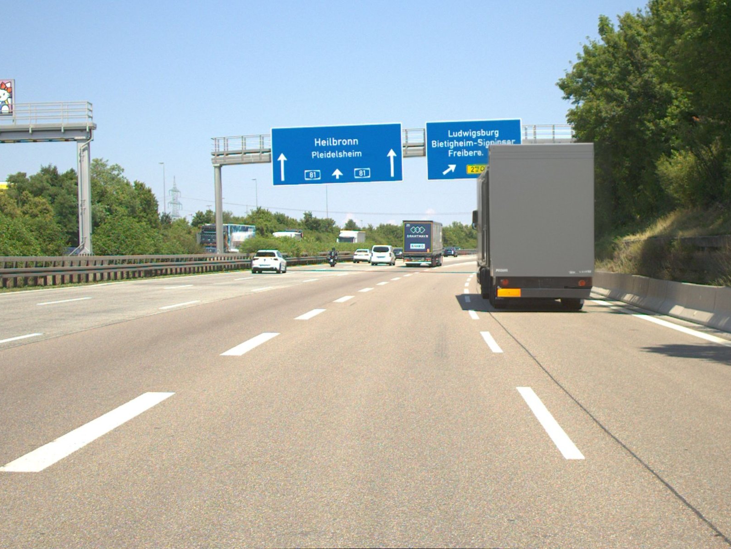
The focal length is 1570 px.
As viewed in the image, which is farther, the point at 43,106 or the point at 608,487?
the point at 43,106

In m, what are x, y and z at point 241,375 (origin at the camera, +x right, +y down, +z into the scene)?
(-1.51, 1.22, 19.05)

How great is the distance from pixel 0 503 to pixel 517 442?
4.77 meters

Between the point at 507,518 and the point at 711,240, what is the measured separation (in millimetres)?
34695

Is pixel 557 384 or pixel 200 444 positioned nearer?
pixel 200 444

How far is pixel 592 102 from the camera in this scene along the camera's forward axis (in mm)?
68702

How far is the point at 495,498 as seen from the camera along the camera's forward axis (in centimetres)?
981

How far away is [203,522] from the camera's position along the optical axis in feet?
29.5

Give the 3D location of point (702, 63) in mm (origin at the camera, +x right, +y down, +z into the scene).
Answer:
(8360, -5183, 38703)

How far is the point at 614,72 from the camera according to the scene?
63145mm

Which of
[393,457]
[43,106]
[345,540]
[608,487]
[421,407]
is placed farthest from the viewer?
[43,106]

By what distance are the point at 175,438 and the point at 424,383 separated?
614 centimetres

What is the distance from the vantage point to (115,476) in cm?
1065

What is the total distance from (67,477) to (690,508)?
4.14m

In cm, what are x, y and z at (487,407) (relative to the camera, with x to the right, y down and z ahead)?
(121, 131, 1560)

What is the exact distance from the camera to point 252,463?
450 inches

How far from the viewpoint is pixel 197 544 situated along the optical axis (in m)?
8.24

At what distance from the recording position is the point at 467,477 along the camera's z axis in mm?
10748

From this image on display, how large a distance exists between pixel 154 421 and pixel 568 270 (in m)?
25.0

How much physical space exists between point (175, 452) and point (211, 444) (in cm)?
54

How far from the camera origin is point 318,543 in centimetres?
828

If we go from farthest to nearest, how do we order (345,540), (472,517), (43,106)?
(43,106), (472,517), (345,540)
